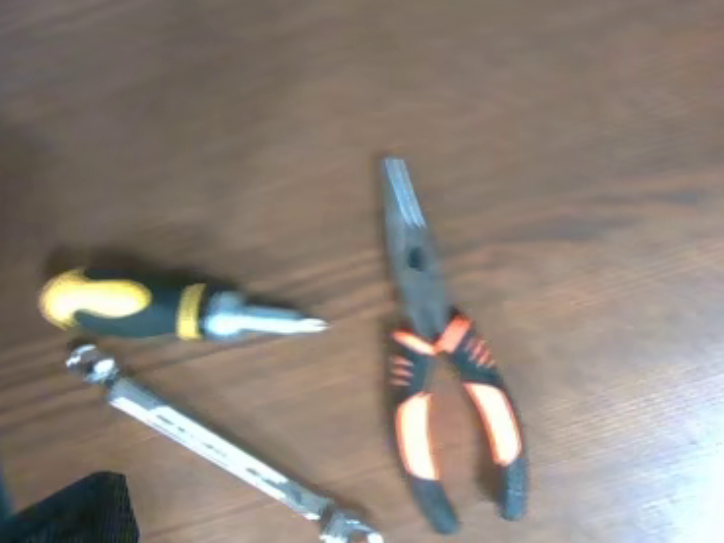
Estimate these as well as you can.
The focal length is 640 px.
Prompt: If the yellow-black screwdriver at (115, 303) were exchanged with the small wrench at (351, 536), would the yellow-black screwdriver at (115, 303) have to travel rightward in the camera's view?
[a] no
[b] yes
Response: b

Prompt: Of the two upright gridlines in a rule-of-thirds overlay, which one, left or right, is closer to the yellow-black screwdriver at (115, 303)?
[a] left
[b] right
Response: a

